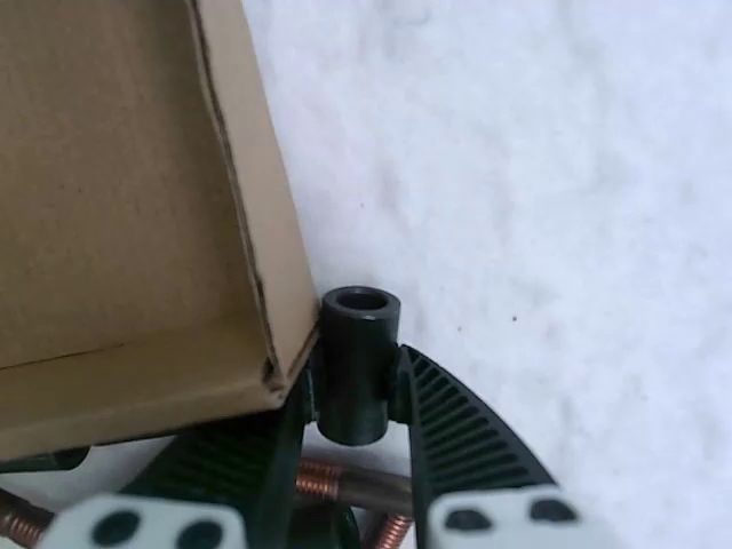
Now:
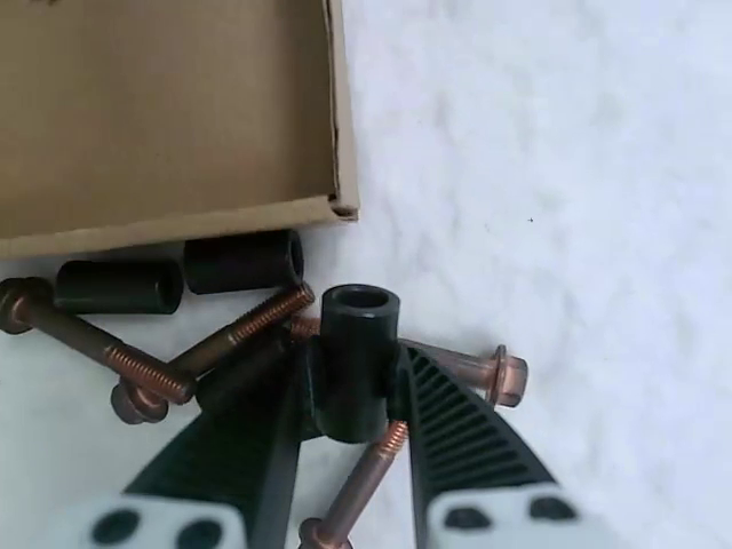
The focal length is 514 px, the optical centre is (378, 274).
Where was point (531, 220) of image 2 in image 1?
[514, 318]
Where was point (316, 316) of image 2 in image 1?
hidden
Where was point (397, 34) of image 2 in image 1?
[318, 91]
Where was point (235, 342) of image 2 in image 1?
hidden
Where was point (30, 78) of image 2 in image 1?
out of view
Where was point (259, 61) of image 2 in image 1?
[133, 138]
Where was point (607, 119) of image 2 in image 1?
[610, 187]
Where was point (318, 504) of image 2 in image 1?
out of view
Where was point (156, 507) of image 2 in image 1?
on the gripper
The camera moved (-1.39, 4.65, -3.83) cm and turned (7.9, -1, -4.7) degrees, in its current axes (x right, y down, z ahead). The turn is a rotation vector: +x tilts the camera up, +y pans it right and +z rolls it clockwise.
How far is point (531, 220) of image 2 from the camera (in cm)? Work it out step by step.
Same point in image 1: (514, 318)
Lens distortion: small
Without the rotation = (514, 318) rotated by (-7.9, 1, 4.7) degrees = (520, 403)
Shift in y = 403 - 220 = 183 px
Pixels from centre = 403 - 274 = 129 px
Depth = (focal length × move down - pixels from centre × move ahead) / shift = (514 × 4.65 - 129 × (-3.83)) / 183 = (2390.1 - (-494.07)) / 183 = 2884.17 / 183 = 15.8 cm
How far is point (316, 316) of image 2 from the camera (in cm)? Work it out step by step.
Same point in image 1: hidden, so can't triangulate
Depth by eye ≈ 16.9 cm
